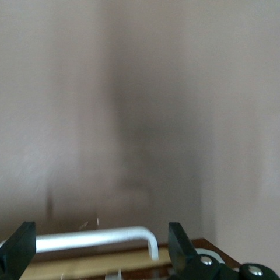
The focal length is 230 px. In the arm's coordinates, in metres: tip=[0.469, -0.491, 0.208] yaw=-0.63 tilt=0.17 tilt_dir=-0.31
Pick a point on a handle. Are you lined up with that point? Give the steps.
Handle: pixel (97, 239)
Going straight down, the gripper lands at: (90, 176)
Gap right in the picture ≈ 0.000 m
Gap up in the picture ≈ -0.039 m
Picture right, in the arm's axes = (cos(yaw), sin(yaw)) = (cos(-0.63), sin(-0.63)) = (0.808, -0.589)
Picture up, in the arm's axes = (-sin(yaw), cos(yaw)) = (0.589, 0.808)
Move = gap right × picture right + gap up × picture up = 0.000 × (0.808, -0.589) + (-0.039) × (0.589, 0.808) = (-0.023, -0.032) m
Goal = tip + move = (0.469, -0.491) + (-0.023, -0.032) = (0.446, -0.523) m
Length of the move = √((-0.023)² + (-0.032)²) = 0.039 m
Lined up (within 0.02 m)? 0.039 ≥ 0.02, so no
